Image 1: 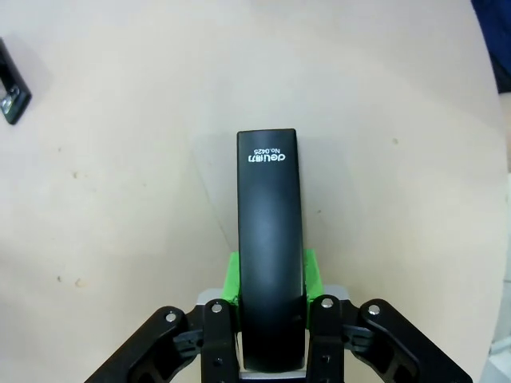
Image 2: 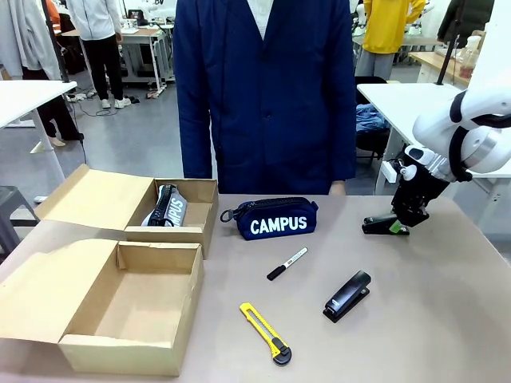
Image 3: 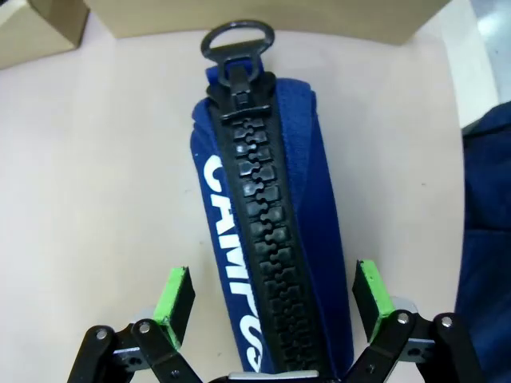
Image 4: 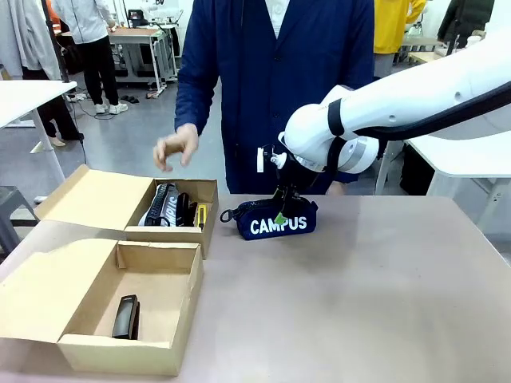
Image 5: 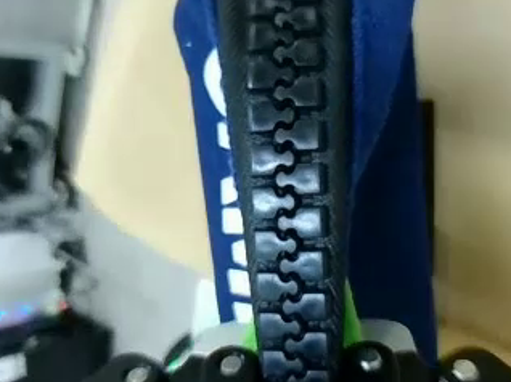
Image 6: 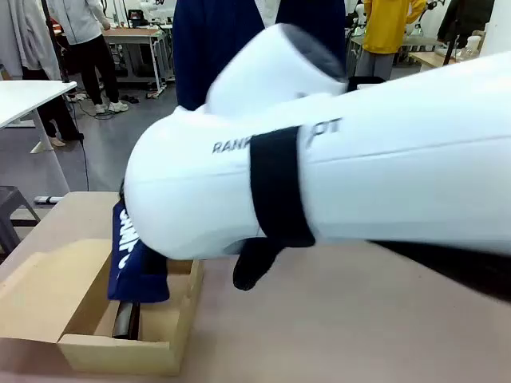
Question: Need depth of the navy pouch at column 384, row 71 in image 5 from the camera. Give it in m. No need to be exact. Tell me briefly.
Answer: It's roughly 0.12 m from the lens.

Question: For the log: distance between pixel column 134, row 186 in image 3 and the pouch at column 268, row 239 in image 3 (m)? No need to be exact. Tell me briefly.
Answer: 0.12 m or so.

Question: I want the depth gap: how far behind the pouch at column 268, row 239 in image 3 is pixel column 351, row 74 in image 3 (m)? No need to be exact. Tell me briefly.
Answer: Pixel column 351, row 74 in image 3 sits 0.08 m further back.

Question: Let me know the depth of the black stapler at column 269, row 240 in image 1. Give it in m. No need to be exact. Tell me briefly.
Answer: Its depth is about 0.12 m.

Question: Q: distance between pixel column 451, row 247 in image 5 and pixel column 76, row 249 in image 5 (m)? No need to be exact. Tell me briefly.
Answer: About 1.87 m apart.

